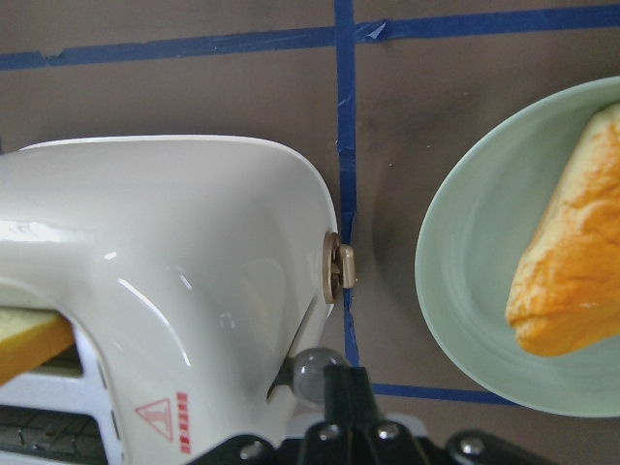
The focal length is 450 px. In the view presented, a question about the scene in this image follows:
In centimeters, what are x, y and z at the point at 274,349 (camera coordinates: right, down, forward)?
(-1.4, 4.1, 15.4)

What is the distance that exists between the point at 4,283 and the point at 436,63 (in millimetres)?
216

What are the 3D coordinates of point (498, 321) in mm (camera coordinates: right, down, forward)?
(114, 57, 280)

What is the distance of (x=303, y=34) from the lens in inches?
9.63

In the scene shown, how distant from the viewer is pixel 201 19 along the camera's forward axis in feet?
0.827

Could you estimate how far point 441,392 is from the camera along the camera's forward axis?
12.51 inches

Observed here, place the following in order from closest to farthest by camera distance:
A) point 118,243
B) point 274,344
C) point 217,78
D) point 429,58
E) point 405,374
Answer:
1. point 118,243
2. point 274,344
3. point 429,58
4. point 217,78
5. point 405,374

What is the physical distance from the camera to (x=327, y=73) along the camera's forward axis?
0.250m

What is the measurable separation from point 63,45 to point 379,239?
229 mm

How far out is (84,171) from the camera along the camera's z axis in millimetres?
188

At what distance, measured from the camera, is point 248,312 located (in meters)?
0.144

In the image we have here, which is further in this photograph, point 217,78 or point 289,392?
point 217,78

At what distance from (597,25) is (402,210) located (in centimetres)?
13.4

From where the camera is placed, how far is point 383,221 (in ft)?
0.908

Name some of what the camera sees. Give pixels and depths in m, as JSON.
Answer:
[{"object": "grey lever knob", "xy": [313, 370], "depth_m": 0.155}, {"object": "tan dial", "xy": [338, 266], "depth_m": 0.238}]

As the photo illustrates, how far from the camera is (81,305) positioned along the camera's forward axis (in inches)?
5.23

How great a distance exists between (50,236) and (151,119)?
0.164m

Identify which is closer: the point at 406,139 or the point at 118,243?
the point at 118,243
